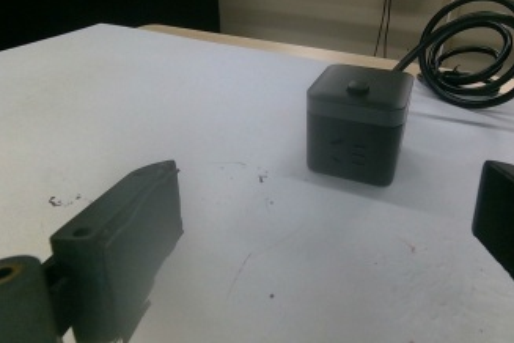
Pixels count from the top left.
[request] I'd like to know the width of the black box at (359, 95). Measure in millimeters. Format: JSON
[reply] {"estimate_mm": 56}
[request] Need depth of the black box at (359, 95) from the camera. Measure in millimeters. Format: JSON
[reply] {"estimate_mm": 200}
